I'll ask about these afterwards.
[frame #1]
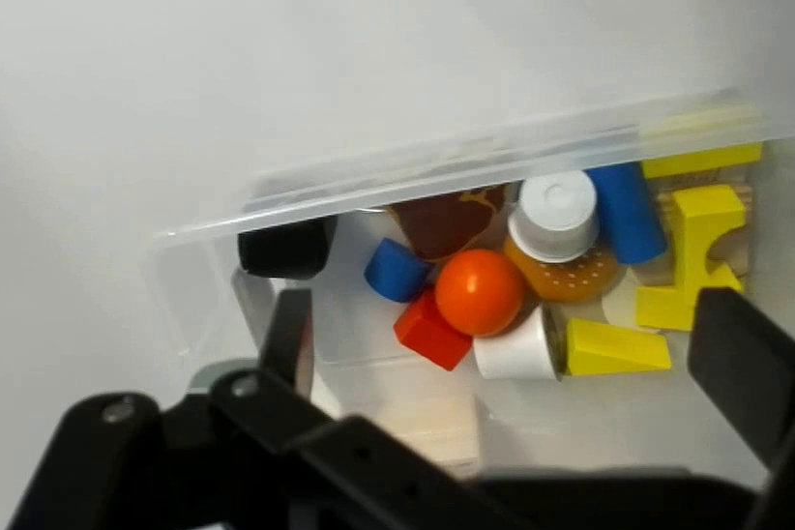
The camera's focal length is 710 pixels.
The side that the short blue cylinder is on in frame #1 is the right.
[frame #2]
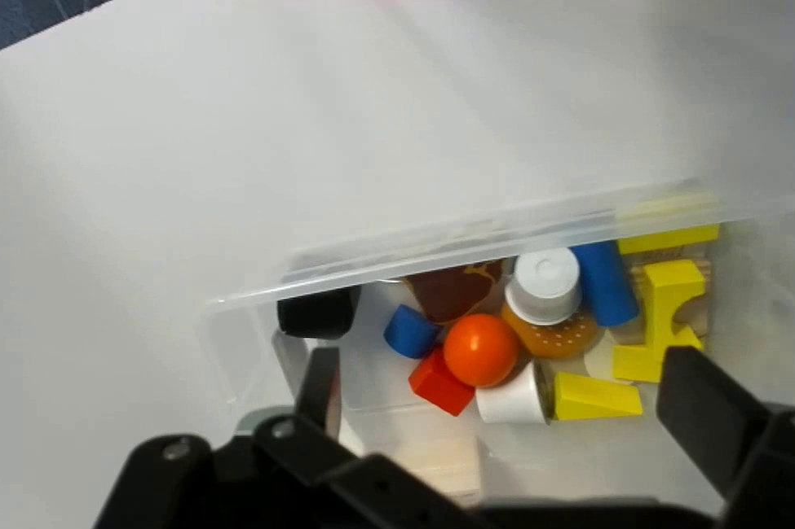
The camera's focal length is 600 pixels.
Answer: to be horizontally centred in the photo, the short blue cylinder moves left.
